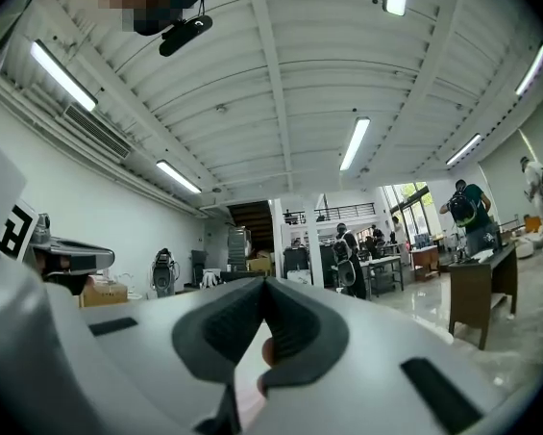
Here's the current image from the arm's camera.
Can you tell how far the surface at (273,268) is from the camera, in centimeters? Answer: about 365.0 centimeters
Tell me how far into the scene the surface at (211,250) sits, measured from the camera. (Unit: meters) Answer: about 4.941 meters
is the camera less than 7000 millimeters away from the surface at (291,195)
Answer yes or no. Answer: yes
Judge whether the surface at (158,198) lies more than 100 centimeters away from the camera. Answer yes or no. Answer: yes
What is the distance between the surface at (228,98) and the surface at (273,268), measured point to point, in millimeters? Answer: about 3613 millimeters
